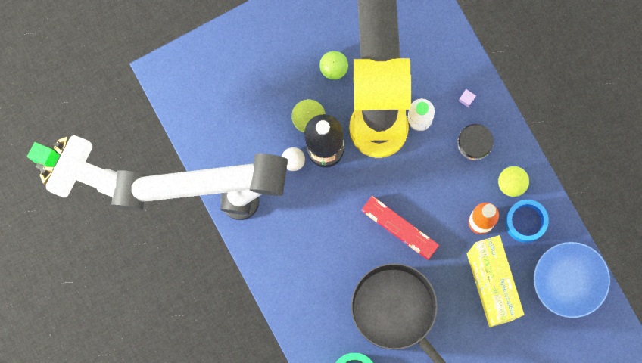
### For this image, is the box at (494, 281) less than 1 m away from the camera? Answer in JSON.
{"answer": false}

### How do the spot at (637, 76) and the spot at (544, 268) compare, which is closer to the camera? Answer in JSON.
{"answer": "spot at (544, 268)"}

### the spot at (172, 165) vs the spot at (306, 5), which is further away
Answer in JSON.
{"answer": "spot at (172, 165)"}

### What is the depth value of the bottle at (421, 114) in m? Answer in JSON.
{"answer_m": 3.53}

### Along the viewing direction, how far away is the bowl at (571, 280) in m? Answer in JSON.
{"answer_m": 3.60}

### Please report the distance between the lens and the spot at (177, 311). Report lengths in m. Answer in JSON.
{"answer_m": 4.40}

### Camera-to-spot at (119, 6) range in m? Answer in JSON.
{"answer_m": 4.53}

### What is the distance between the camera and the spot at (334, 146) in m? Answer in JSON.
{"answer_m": 3.42}

